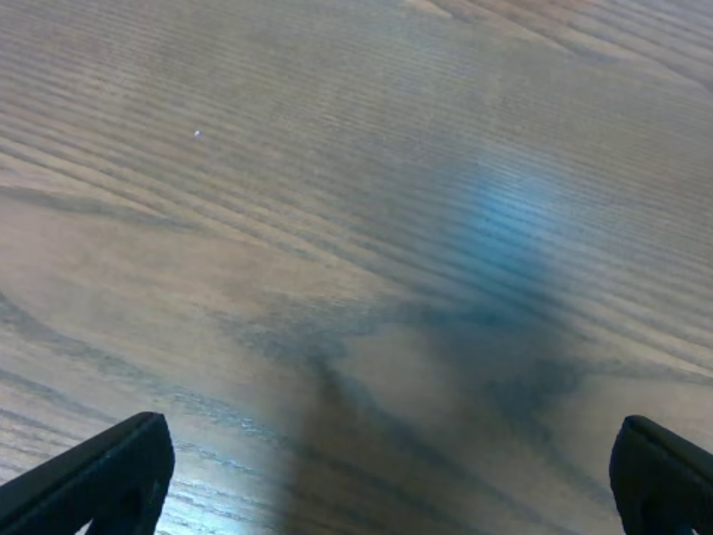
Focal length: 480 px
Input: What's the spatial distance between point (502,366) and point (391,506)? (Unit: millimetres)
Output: 72 millimetres
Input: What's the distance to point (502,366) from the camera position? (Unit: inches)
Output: 7.9 inches
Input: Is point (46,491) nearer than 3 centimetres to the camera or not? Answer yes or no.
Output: no
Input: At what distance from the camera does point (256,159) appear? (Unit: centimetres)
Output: 23.7 centimetres
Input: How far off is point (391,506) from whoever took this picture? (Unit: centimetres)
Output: 17.9 centimetres
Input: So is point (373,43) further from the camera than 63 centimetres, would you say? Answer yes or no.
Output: no
